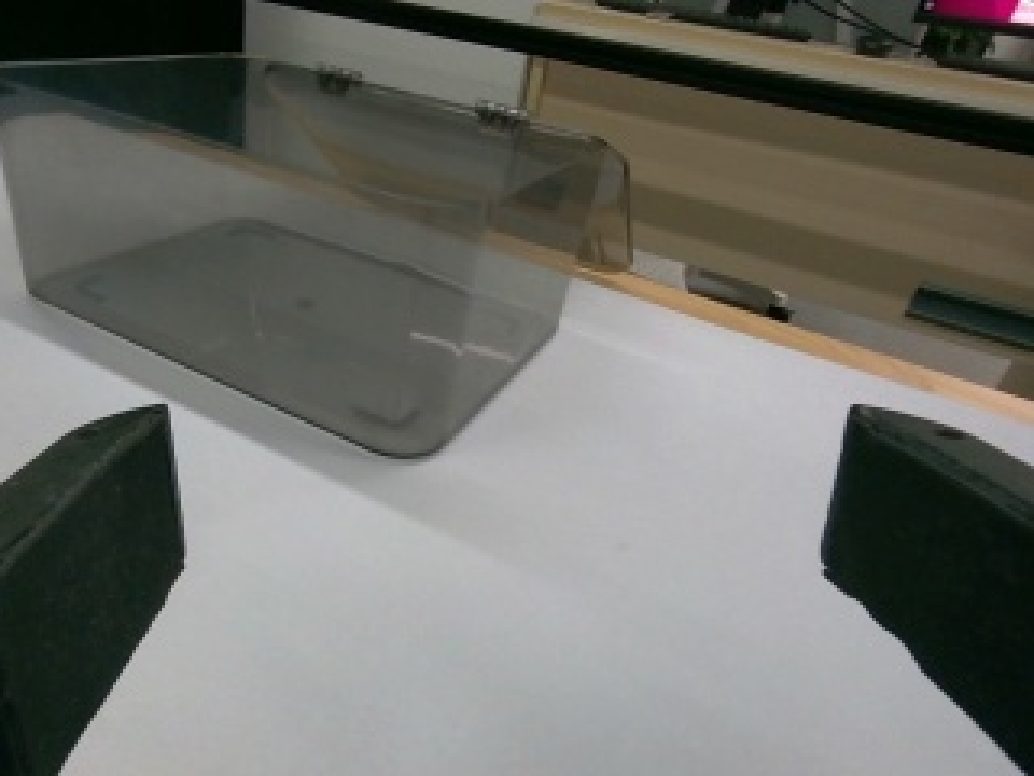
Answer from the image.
Prompt: Grasp planning: width of the box at pixel (318, 231)?
A) 25 cm
B) 15 cm
C) 5 cm
D) 9 cm
Response: A

Prompt: From where this photo was taken, how far away is the box at pixel (318, 231)?
A) 12 cm
B) 23 cm
Response: B

